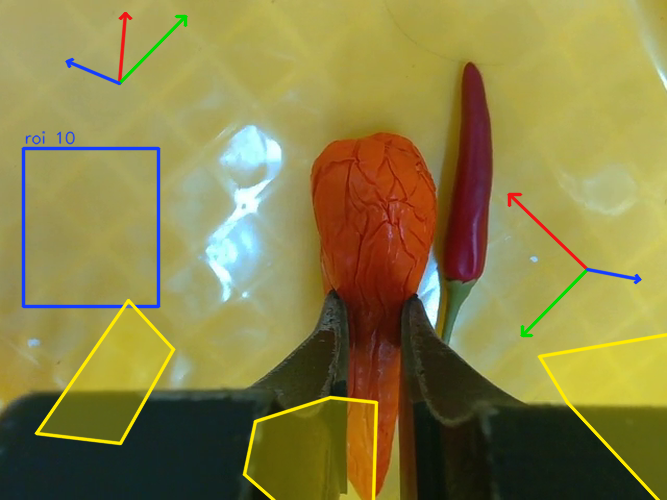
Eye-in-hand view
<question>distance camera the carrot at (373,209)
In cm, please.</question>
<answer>Around 12.6 centimeters</answer>
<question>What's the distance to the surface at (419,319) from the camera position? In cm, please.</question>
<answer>Around 12.0 centimeters</answer>
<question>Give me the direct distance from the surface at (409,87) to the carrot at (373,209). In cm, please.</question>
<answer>Around 5.0 centimeters</answer>
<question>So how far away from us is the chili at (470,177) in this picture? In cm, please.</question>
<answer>Around 14.9 centimeters</answer>
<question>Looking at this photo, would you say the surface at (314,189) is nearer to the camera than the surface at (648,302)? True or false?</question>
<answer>True</answer>
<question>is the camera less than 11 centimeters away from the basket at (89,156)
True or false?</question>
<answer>False</answer>
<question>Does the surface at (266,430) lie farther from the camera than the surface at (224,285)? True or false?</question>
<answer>False</answer>
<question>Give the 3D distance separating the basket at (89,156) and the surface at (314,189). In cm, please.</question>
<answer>Around 7.5 centimeters</answer>
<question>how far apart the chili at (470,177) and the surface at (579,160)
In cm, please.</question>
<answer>Around 4.4 centimeters</answer>
